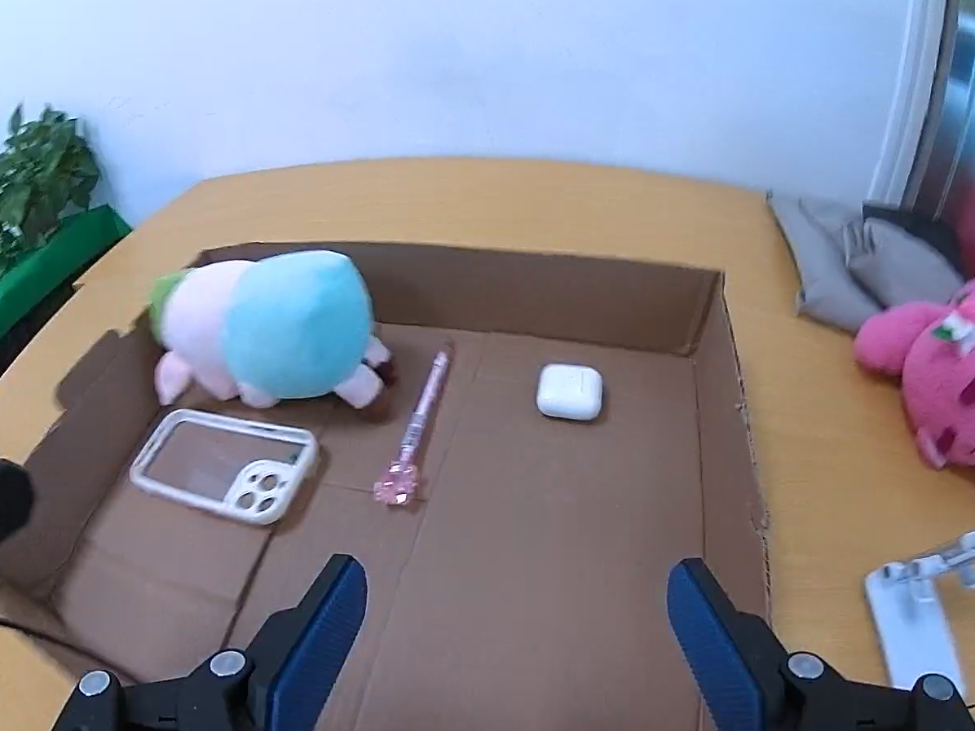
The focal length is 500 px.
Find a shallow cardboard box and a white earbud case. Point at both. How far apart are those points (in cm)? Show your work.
Shallow cardboard box: at (716, 327), depth ≈ 32.2 cm
White earbud case: at (570, 392), depth ≈ 33.5 cm
Difference in the image plane ≈ 11.2 cm
Depth difference = 33.5 − 32.2 = 1.3 cm
Straight-line distance = √(difference in the image plane² + depth difference²) = √(11.2² + 1.3²) = 11.3 cm
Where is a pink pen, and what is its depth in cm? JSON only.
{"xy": [419, 424], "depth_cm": 33.0}
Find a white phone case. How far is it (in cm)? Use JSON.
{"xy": [223, 465], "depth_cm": 30.8}
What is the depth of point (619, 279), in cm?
34.7
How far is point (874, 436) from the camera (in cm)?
33.8
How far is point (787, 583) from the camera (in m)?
0.260
